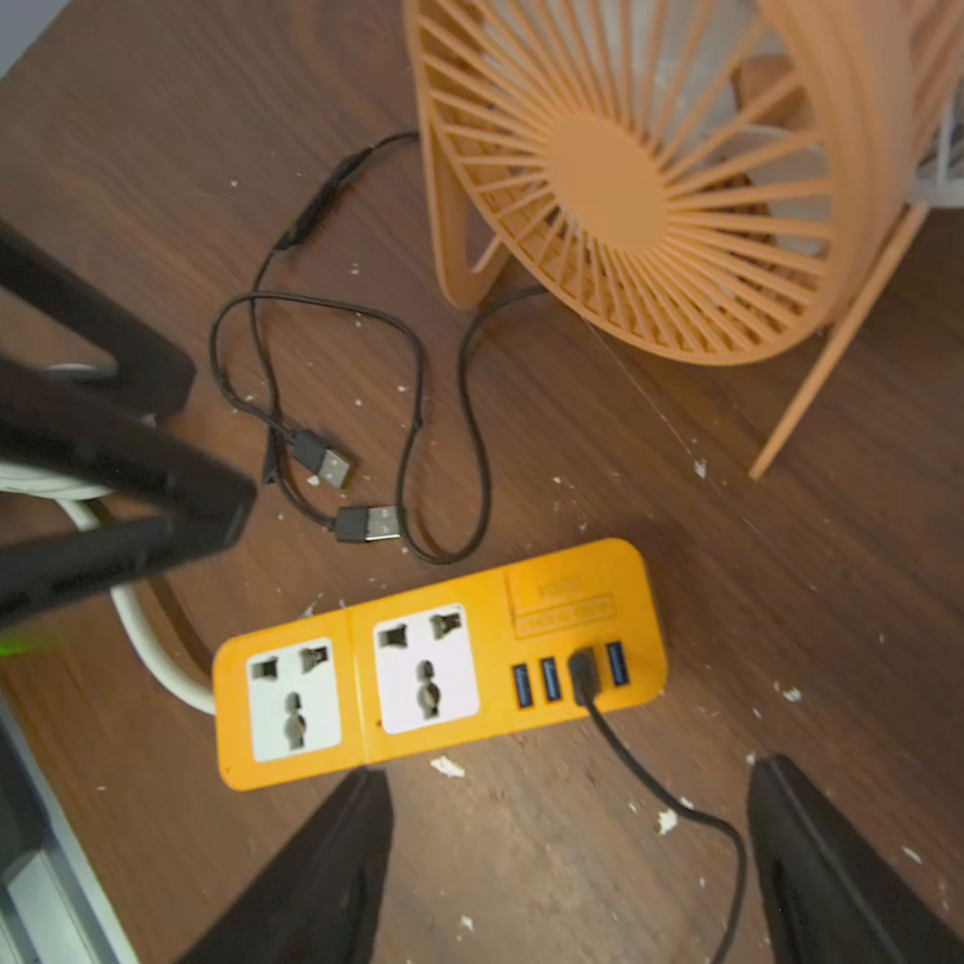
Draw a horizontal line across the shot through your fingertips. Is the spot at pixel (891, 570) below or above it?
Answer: Above.
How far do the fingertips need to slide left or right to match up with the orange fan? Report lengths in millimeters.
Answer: 29 mm to the right.
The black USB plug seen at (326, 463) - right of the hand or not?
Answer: No.
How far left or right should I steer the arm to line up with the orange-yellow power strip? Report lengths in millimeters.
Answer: 37 mm to the left.
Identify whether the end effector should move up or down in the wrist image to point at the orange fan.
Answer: Up.
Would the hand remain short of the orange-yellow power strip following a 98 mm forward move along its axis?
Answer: No.
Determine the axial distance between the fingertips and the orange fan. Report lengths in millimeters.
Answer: Approx. 77 mm.
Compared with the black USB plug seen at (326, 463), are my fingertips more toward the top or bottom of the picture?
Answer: Bottom.
